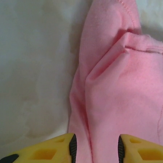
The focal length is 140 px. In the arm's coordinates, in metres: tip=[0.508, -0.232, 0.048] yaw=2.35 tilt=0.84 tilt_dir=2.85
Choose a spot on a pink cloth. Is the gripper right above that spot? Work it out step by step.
Pink cloth: at (127, 90)
Where the gripper would land: (80, 132)
Gap right in the picture ~ 0.034 m
Gap up in the picture ~ 0.031 m
Picture right, in the arm's axes = (cos(yaw), sin(yaw)) = (cos(2.35), sin(2.35)) = (-0.703, 0.711)
Picture up, in the arm's axes = (-sin(yaw), cos(yaw)) = (-0.711, -0.703)
Move = gap right * picture right + gap up * picture up = 0.034 * (-0.703, 0.711) + 0.031 * (-0.711, -0.703) = (-0.046, 0.002) m
Target = tip + move = (0.508, -0.232) + (-0.046, 0.002) = (0.462, -0.230) m
Distance to move = sqrt((-0.046)**2 + 0.002**2) = 0.046 m
Lined up (within 0.02 m)? 0.046 >= 0.02, so no
